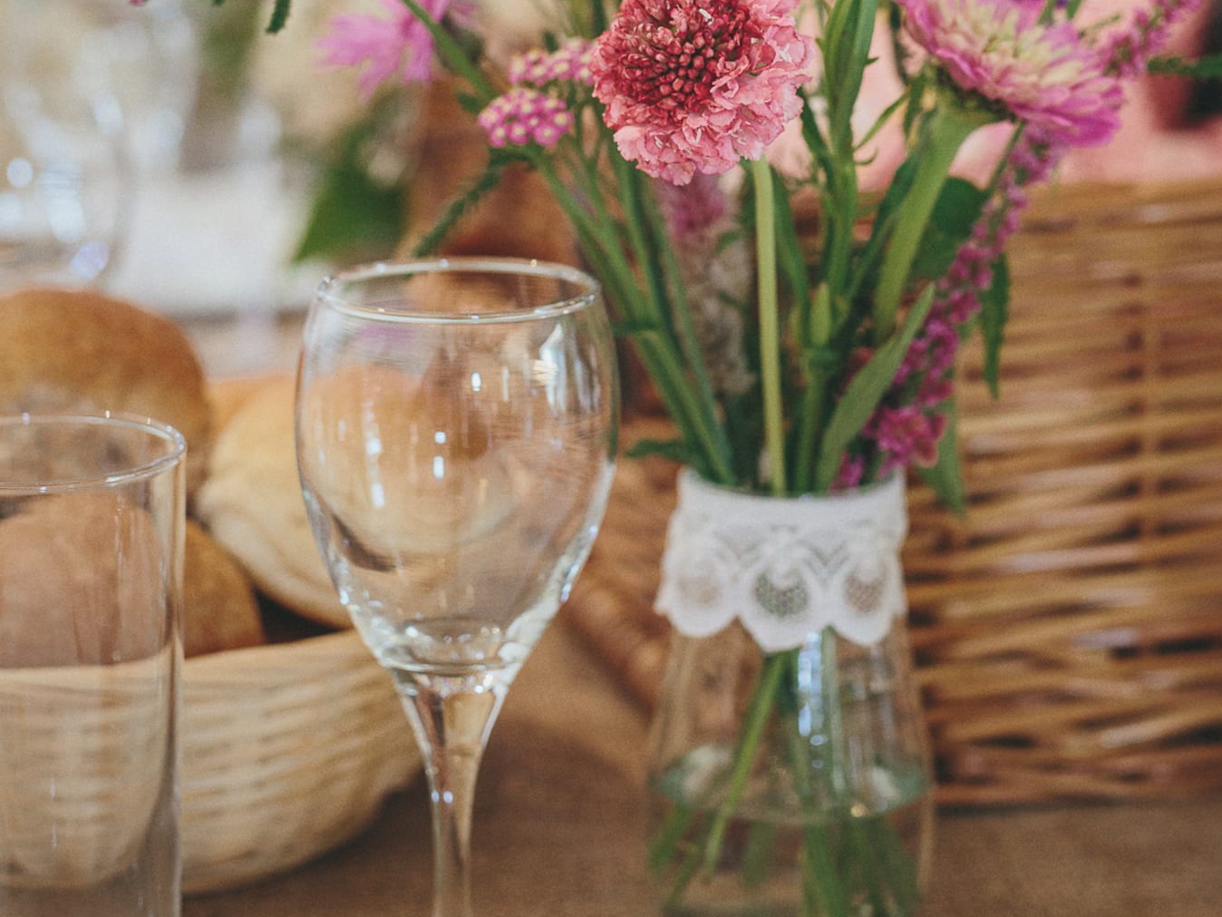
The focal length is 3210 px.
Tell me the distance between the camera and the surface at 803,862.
74.2 centimetres
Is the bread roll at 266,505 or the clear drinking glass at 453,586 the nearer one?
the clear drinking glass
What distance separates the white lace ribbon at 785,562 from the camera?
73.2 centimetres
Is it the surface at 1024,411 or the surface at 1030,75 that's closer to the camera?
the surface at 1030,75
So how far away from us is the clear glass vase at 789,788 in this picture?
74.1 centimetres
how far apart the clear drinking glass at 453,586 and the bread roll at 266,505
11.5 centimetres
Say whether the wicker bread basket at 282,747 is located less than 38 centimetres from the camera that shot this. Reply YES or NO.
NO
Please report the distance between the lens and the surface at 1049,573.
82.4 centimetres
